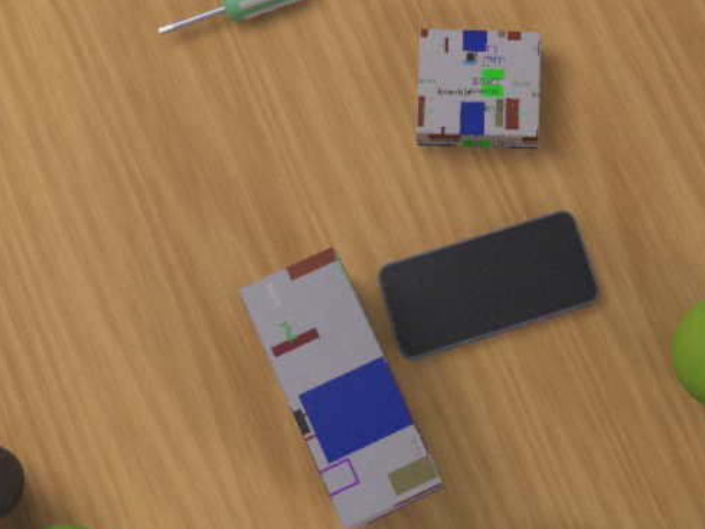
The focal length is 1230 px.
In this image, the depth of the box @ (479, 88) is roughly 0.838 m.
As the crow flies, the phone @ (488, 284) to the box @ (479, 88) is 0.134 m.
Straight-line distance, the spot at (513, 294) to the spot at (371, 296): 0.098 m.
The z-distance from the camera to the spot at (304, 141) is 0.873 m.
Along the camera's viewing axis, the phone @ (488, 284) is 0.833 m out.
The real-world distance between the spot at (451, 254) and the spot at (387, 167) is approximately 0.079 m.
